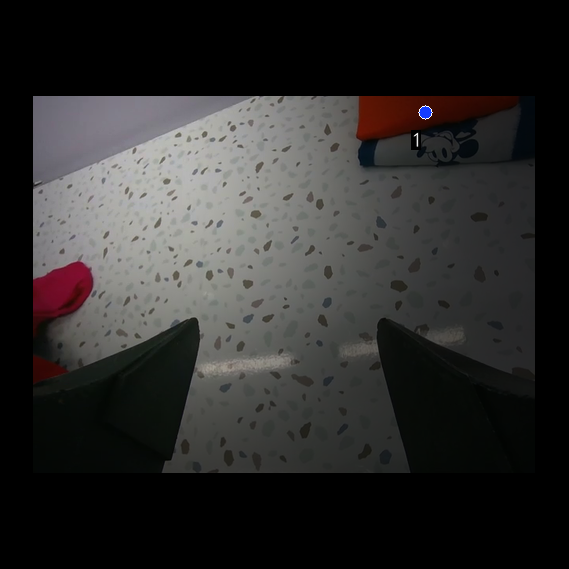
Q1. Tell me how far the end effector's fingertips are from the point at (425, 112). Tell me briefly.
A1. My estimate: 40.8 centimetres.

